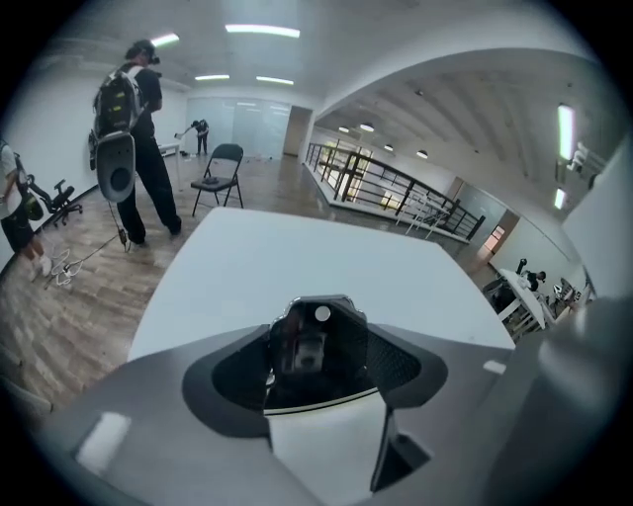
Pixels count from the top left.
Q1. The point at (363, 157) is how far from the camera?
A1. About 2229 mm.

Q2. Distance of the white table at pixel (297, 257) from the lens?
A2. About 293 mm.

Q3. What depth does the camera see the point at (227, 293) at?
A3. About 200 mm.

Q4. Distance from the point at (193, 203) to the white table at pixel (297, 257)?
A4. About 2350 mm.

Q5. Quick one: the point at (241, 268) nearer the lens than the point at (270, 177)?
A5. Yes.

Q6. How far back from the point at (193, 203) is the point at (301, 189) along the optical axis?
A6. About 1385 mm.

Q7. So how far is the point at (363, 157) from the point at (301, 189)?
A7. About 1456 mm.

